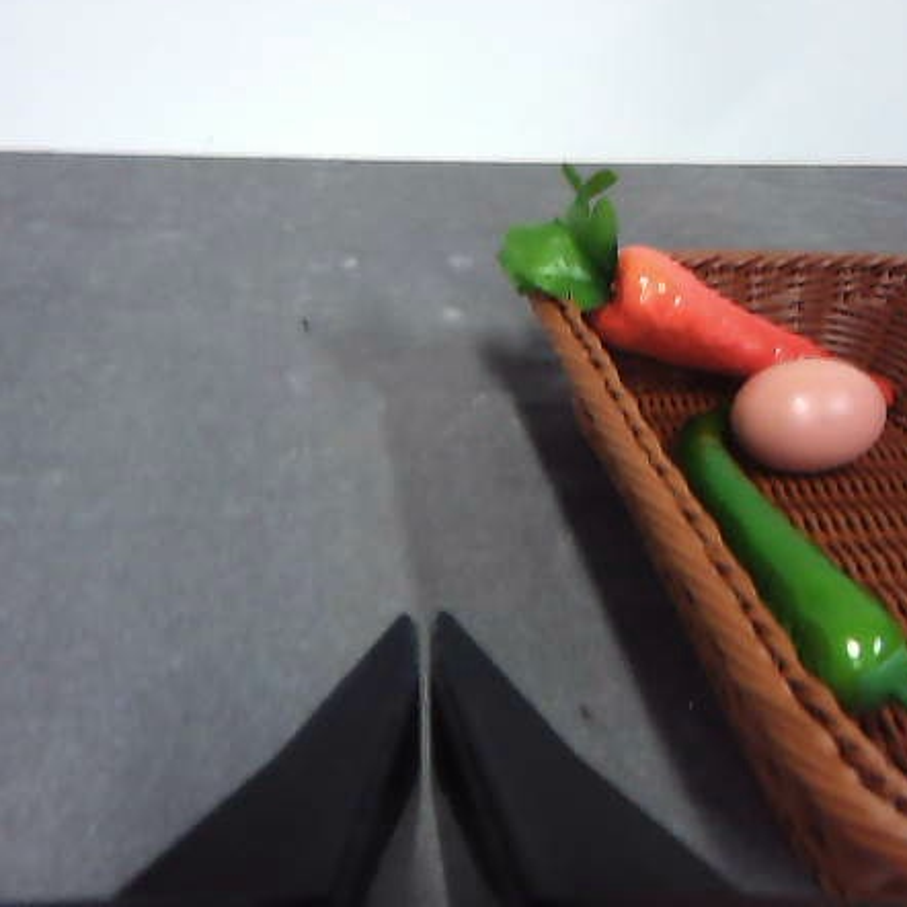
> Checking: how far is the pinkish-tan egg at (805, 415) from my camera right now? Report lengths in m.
0.347 metres
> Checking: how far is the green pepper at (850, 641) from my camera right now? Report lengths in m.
0.250 metres
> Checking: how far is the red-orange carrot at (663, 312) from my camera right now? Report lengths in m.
0.372 metres
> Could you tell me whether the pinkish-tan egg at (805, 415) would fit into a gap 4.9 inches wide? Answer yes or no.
Yes
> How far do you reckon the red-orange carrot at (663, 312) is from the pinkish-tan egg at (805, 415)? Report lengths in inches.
2.6 inches
